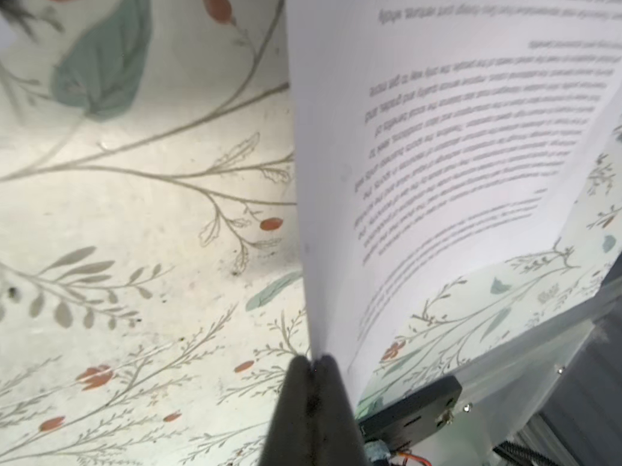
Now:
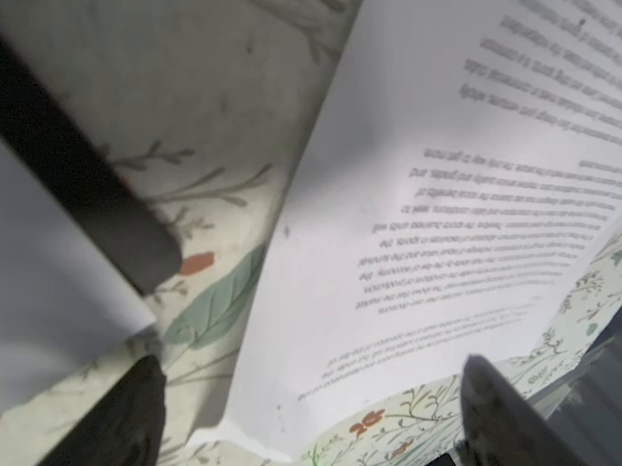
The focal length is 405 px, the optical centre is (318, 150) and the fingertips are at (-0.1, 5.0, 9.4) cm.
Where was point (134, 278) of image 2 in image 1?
out of view
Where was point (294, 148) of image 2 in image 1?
out of view
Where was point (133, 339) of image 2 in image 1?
[8, 80]
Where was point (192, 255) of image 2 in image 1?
out of view
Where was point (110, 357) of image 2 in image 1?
out of view
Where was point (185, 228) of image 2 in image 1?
out of view
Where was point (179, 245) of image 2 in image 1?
out of view
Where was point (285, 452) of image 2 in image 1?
[247, 313]
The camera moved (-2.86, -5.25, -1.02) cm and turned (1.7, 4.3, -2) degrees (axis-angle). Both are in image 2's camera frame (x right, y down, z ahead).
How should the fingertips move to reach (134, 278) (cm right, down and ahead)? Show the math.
Match in image 1: out of view, so can't triangulate
Depth ≈ 7.8 cm
Right of the camera ≈ -3.6 cm
Down from the camera ≈ 2.3 cm
Offset = (right, down, depth) - fingertips = (-3.6, 2.3, 7.8) - (-0.1, 5.0, 9.4) = (-3.5, -2.7, -1.6) cm
If I closed now, would that point be between the fingertips? no
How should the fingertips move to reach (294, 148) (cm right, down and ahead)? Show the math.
Match in image 1: out of view, so can't triangulate
Depth ≈ 8.2 cm
Right of the camera = (x - centre x) × depth / focal length = (294 - 318) × 8.2 / 405 = -0.5 cm
Down from the camera = (y - centre y) × depth / focal length = (148 - 150) × 8.2 / 405 = 0.0 cm
Offset = (right, down, depth) - fingertips = (-0.5, 0.0, 8.2) - (-0.1, 5.0, 9.4) = (-0.4, -5.0, -1.2) cm
If I closed now, would that point be between the fingertips? no
